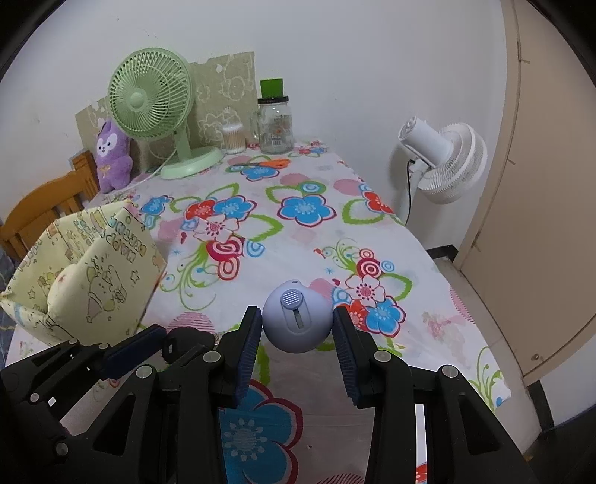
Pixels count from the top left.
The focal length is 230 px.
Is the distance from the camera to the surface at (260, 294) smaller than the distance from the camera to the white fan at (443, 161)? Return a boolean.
True
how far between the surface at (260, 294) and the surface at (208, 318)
Close to 56 mm.
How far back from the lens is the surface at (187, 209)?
347 mm or so.
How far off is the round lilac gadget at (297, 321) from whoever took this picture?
It's about 116 mm away.
